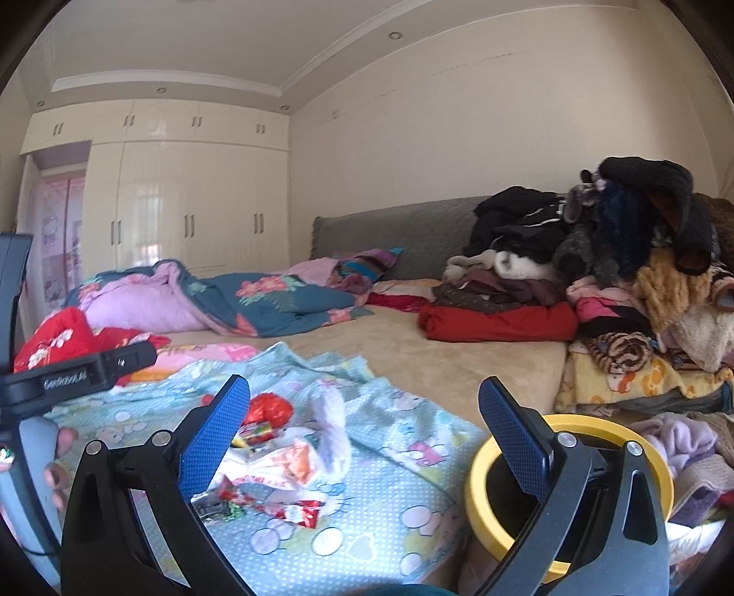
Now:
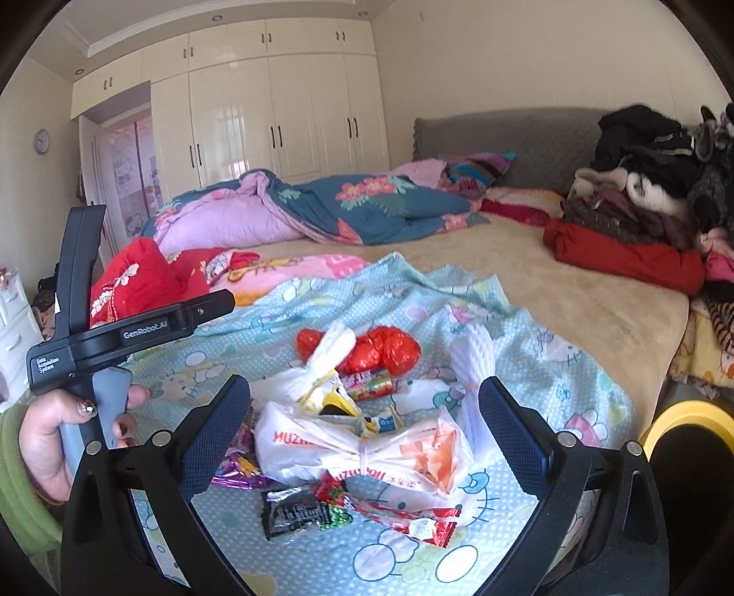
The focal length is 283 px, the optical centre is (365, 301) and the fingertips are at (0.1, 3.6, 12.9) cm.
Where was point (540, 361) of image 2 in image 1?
[388, 410]
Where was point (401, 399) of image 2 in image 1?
[278, 440]
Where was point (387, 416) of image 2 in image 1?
[267, 448]
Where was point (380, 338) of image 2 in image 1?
[263, 400]
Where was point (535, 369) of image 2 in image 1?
[383, 416]
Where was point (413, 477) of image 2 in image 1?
[283, 479]
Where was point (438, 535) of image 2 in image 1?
[307, 519]
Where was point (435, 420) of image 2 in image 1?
[295, 442]
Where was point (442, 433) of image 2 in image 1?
[298, 447]
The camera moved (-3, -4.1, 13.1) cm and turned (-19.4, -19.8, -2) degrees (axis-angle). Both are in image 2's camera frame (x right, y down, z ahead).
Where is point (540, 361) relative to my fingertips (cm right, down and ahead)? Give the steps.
Match in image 1: (388, 410)
Lens distortion: too large to triangulate
Estimated depth ≈ 28.9 cm
Right of the camera ≈ 21.3 cm
Down from the camera ≈ 7.3 cm
From the fingertips = (right, down, depth) - fingertips = (21.3, 7.3, 28.9) - (0.1, 3.6, 12.9) = (21.2, 3.7, 16.0) cm
Between the fingers? no
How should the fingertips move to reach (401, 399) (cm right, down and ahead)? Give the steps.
Match in image 1: (278, 440)
Lens distortion: too large to triangulate
Estimated depth ≈ 28.9 cm
Right of the camera ≈ 3.9 cm
Down from the camera ≈ 10.6 cm
From the fingertips = (right, down, depth) - fingertips = (3.9, 10.6, 28.9) - (0.1, 3.6, 12.9) = (3.8, 7.0, 16.0) cm
Between the fingers? no
